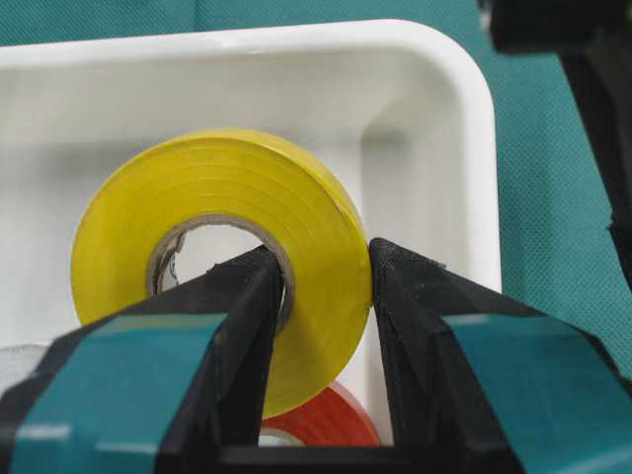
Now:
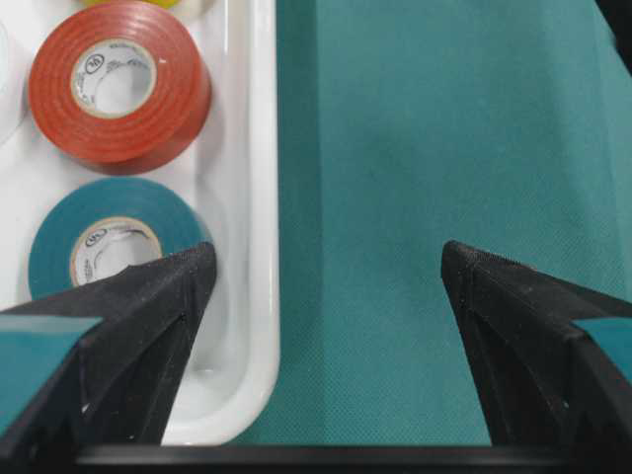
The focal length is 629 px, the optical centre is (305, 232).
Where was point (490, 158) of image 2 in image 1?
out of view
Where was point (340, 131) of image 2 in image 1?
out of view
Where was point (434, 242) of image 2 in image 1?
out of view
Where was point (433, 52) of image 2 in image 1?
out of view
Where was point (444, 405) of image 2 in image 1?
out of view
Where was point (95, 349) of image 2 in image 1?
on the gripper
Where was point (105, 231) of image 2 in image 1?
out of view
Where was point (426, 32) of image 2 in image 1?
out of view
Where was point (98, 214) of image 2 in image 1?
out of view
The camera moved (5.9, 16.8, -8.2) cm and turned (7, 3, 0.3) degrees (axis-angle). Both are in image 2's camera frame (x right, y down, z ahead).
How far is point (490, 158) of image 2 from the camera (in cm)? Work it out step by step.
Match in image 1: out of view, so can't triangulate
Depth by eye ≈ 26.2 cm
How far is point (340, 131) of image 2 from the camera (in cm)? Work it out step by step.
Match in image 1: out of view, so can't triangulate
Depth by eye ≈ 27.1 cm
